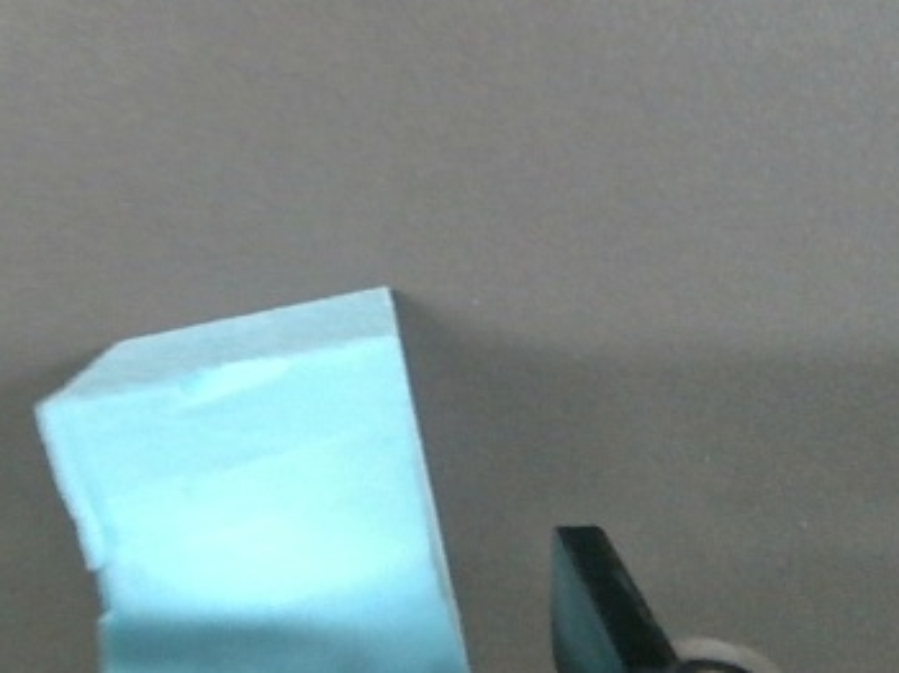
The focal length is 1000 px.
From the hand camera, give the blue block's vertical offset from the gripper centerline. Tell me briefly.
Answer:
Target offset 2.4 centimetres up.
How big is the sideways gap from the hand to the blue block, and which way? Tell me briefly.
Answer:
0.5 centimetres left, roughly.
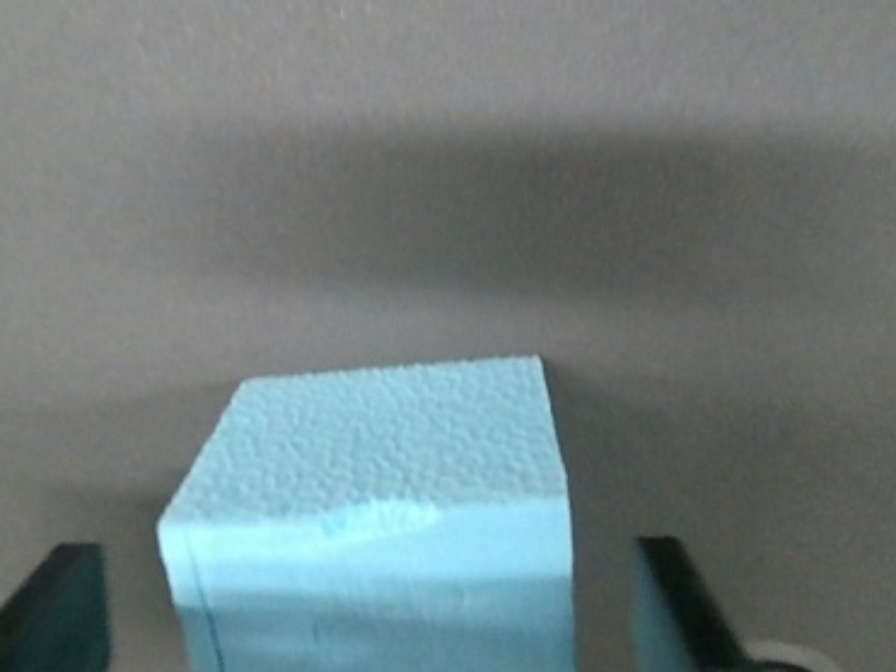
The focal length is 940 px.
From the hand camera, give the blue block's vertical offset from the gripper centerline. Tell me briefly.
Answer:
Target offset 2.6 centimetres up.
